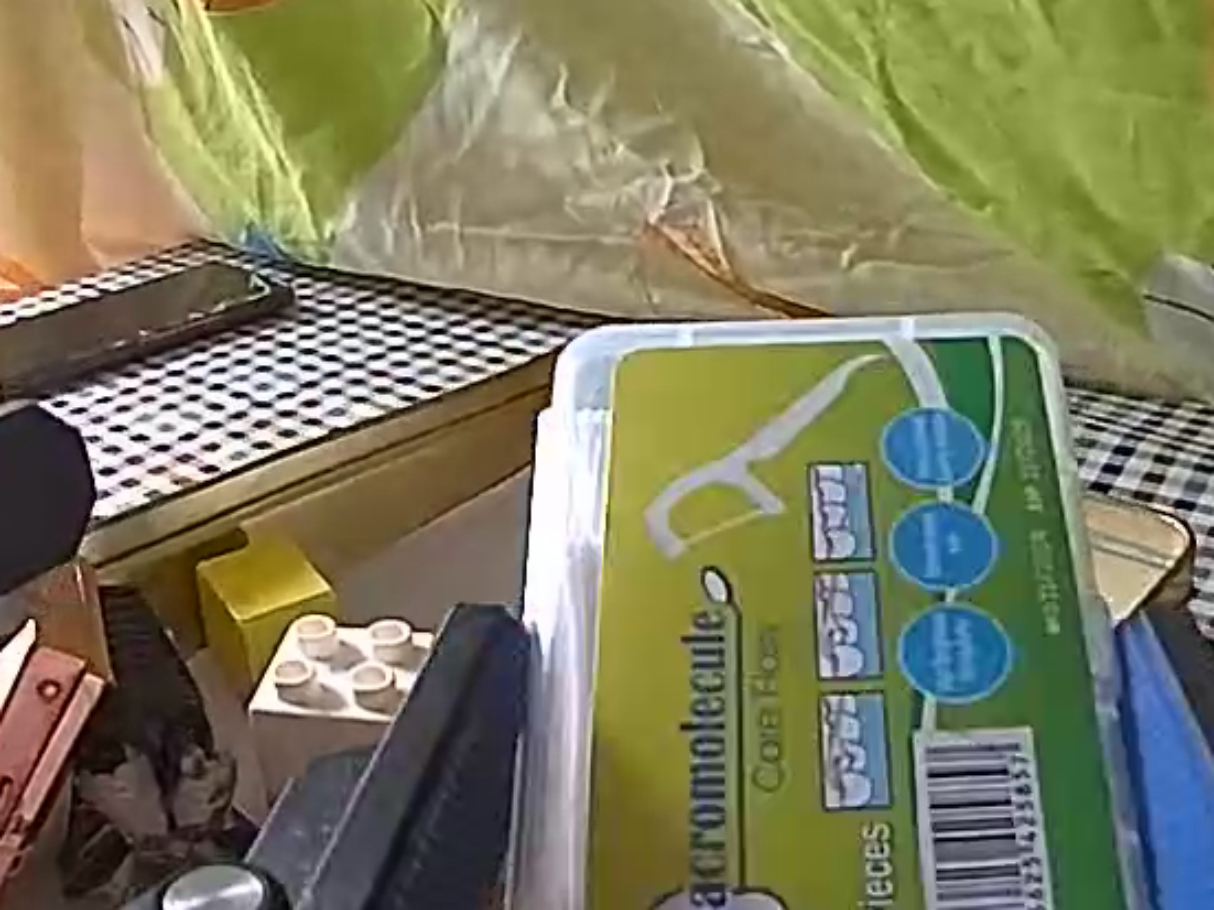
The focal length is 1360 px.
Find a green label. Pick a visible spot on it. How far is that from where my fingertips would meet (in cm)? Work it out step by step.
Where the fingertips would meet: at (822, 659), depth: about 12.9 cm
Green label: at (851, 803), depth: about 10.1 cm
Forward = object depth - fingertip depth = 10.1 - 12.9 = -2.8 cm
Right of the fingertips: about 0.2 cm
Down from the fingertips: about 0.4 cm
Straight-line distance = sqrt(forward^2 + right^2 + down^2) = sqrt((-2.8)^2 + 0.2^2 + 0.4^2) = 2.8 cm
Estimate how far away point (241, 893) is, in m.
0.074
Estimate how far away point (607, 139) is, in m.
0.523
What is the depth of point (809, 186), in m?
0.503
